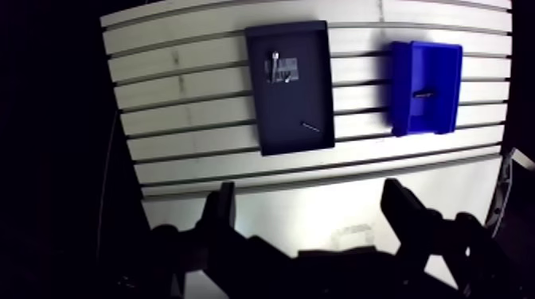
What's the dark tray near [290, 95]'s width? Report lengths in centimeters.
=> Around 12.8 cm across.
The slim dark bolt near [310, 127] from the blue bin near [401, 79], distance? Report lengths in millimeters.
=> Estimated: 175 mm.
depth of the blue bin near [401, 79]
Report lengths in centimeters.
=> It's about 44.6 cm away.
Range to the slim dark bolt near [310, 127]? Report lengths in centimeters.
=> Maybe 50.9 cm.
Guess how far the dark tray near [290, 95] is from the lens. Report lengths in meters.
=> 0.491 m from the camera.
